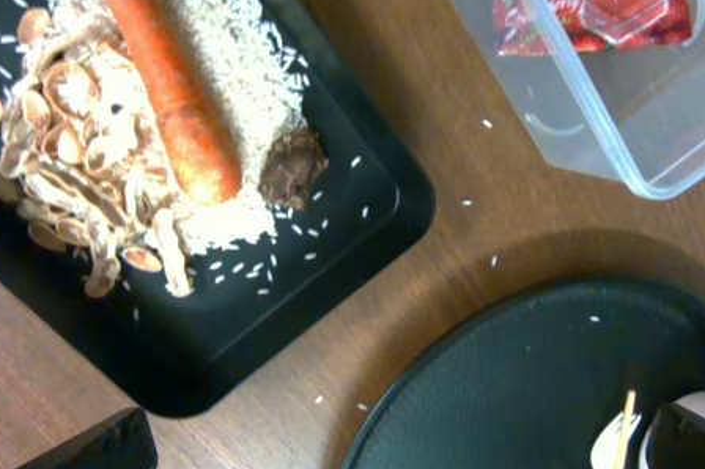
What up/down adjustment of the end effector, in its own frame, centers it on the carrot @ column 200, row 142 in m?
up by 0.014 metres
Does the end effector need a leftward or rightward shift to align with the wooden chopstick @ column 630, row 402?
right
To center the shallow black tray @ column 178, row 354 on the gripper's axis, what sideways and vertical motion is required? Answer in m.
left by 0.130 metres, then down by 0.108 metres
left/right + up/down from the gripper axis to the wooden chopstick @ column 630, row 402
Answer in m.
right by 0.168 metres, then down by 0.196 metres
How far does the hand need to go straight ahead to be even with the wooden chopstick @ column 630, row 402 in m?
0.223 metres
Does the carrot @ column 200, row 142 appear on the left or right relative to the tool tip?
left
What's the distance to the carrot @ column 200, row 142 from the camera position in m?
0.240 metres
